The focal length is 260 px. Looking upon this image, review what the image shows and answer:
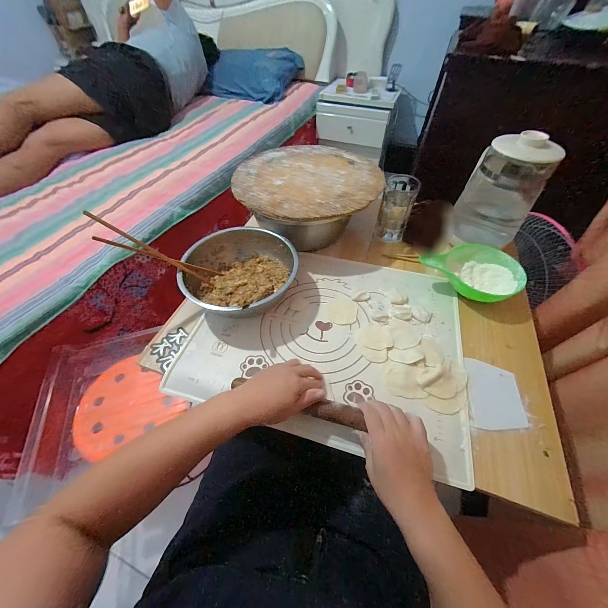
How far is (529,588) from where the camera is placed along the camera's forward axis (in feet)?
1.24

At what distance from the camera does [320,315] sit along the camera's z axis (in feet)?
1.73

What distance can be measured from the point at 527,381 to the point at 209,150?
1.31 m

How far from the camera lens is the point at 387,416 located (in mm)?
338

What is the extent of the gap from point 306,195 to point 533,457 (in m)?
0.60

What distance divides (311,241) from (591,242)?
0.73 meters

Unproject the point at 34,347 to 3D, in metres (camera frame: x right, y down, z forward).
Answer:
(-0.632, 0.103, 0.607)

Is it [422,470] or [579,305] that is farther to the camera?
[579,305]

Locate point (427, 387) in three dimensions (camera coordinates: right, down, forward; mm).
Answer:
(206, 139, 430)

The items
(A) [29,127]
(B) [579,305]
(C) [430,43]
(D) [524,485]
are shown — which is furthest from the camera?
(C) [430,43]

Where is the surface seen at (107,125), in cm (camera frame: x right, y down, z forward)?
(-85.6, -77.8, 112.3)

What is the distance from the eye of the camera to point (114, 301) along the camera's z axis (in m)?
0.76

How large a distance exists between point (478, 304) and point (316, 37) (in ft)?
6.69

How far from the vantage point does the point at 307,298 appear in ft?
1.81

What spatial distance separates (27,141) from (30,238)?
50.7 centimetres

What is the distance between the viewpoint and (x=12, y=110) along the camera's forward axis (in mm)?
894

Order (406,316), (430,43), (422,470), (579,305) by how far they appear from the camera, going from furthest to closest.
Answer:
(430,43) → (579,305) → (406,316) → (422,470)

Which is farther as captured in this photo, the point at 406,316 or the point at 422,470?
the point at 406,316

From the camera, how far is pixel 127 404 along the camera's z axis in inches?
25.62

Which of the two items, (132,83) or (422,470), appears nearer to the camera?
(422,470)

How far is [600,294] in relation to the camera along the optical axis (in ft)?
1.75

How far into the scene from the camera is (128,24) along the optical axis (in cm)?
149.0

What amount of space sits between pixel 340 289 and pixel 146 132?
133.2 centimetres
